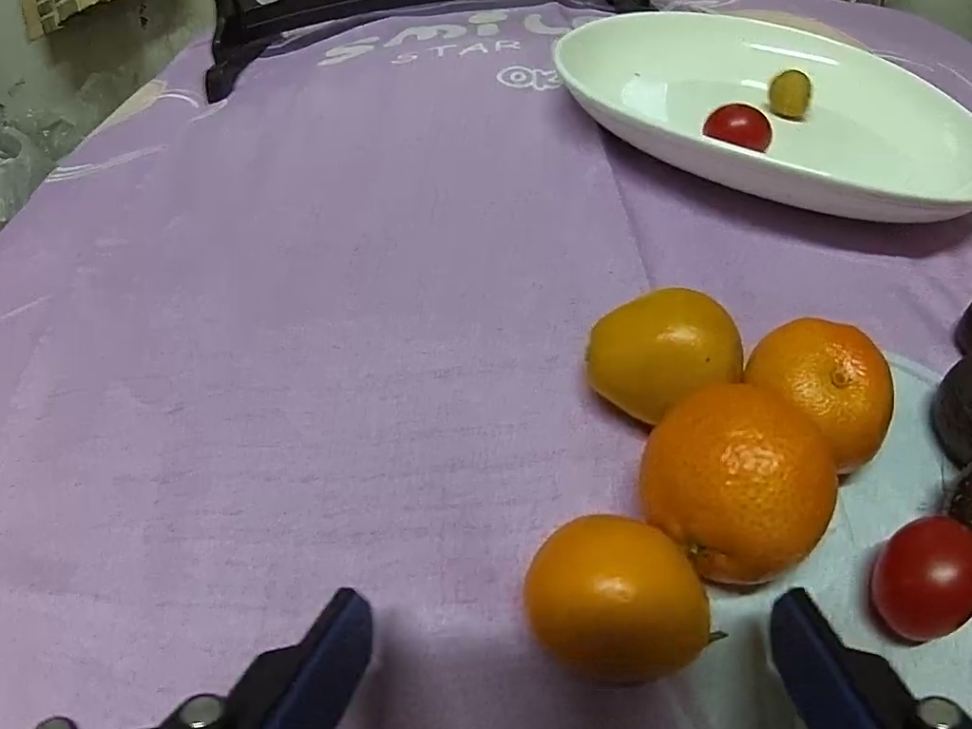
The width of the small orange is four centimetres.
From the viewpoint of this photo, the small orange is eleven centimetres away.
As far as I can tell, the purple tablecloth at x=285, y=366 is seventeen centimetres from the camera.
